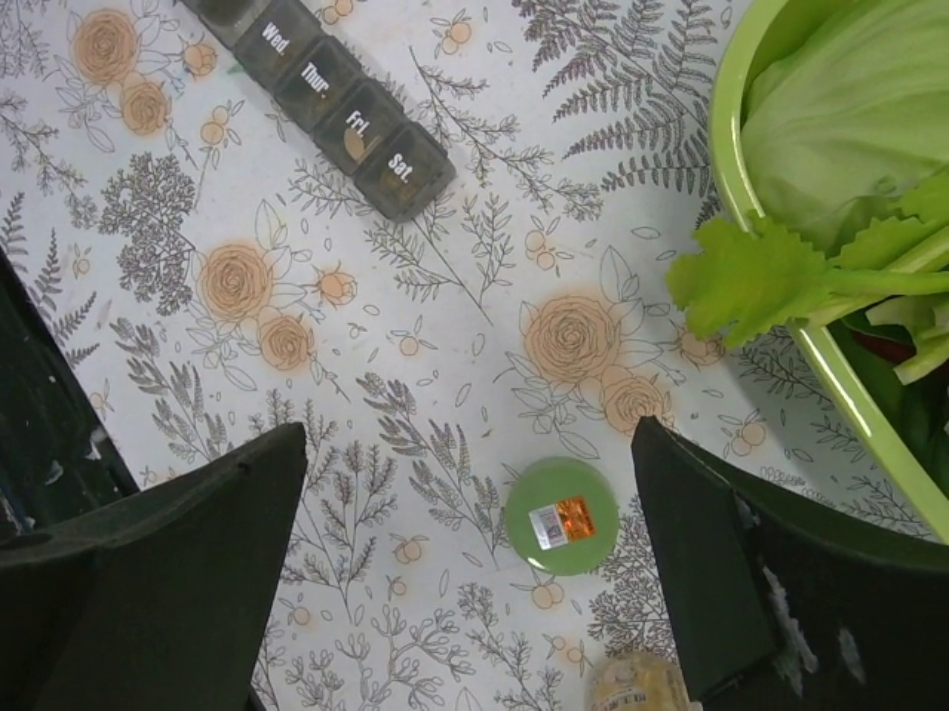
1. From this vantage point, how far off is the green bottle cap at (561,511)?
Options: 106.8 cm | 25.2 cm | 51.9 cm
25.2 cm
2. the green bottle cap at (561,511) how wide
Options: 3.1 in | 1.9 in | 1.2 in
1.9 in
